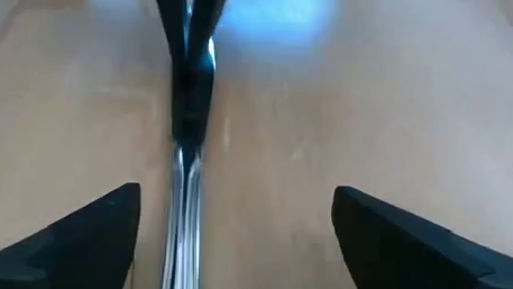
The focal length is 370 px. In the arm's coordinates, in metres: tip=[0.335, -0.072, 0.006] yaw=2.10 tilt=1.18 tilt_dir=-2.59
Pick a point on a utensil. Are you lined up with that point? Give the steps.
Utensil: pixel (183, 231)
Where the gripper would land if it went straight down: (235, 240)
Gap right in the picture ≈ -0.016 m
Gap up in the picture ≈ 0.002 m
Picture right, in the arm's axes = (cos(yaw), sin(yaw)) = (cos(2.10), sin(2.10)) = (-0.505, 0.863)
Picture up, in the arm's axes = (-sin(yaw), cos(yaw)) = (-0.863, -0.505)
Move = gap right × picture right + gap up × picture up = -0.016 × (-0.505, 0.863) + 0.002 × (-0.863, -0.505) = (0.006, -0.015) m
Target = tip + move = (0.335, -0.072) + (0.006, -0.015) = (0.341, -0.087) m
Distance to move = √(0.006² + (-0.015)²) = 0.016 m
Lined up (within 0.02 m)? 0.016 < 0.02, so yes
